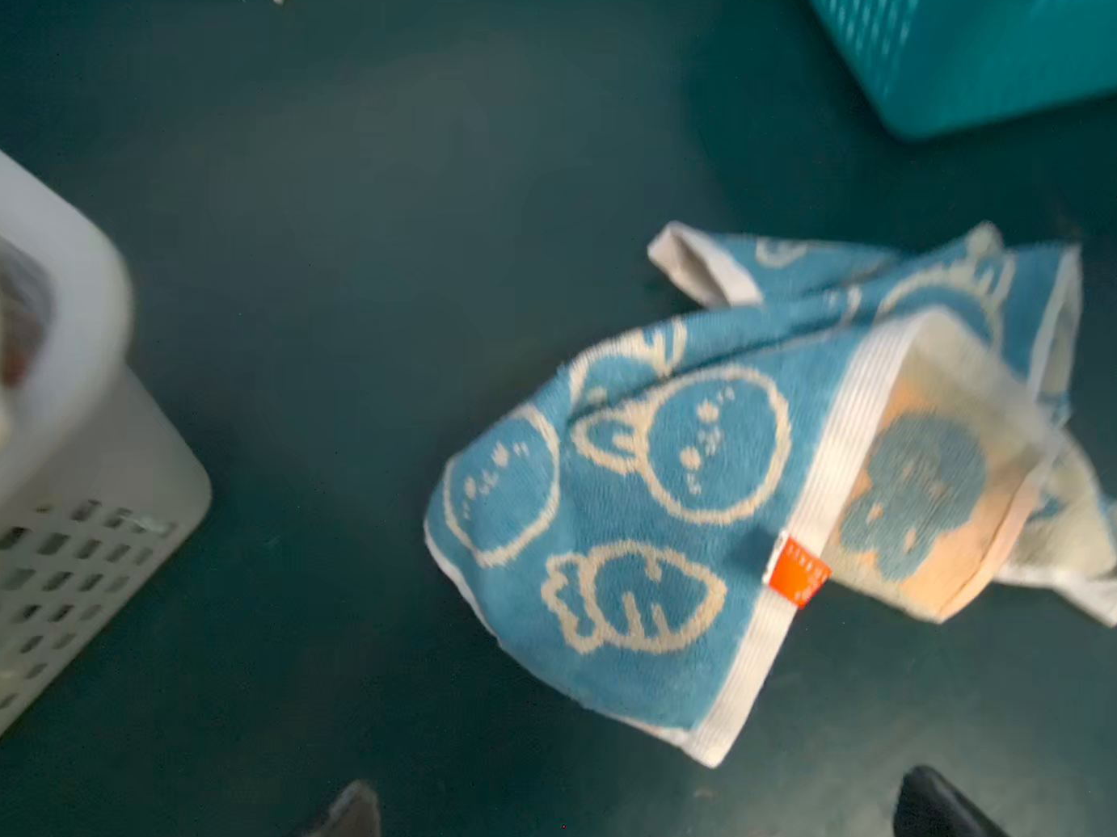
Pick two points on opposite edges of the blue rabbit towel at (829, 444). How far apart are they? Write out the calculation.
Actual size ≈ 25.2 cm
Endpoints: (454, 581), (1072, 357)
Size in the image = √((1072 − 454)² + (581 − 357)²) = 657 px
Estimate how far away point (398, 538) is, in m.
0.206
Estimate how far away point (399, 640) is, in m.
0.195
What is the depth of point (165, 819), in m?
0.174
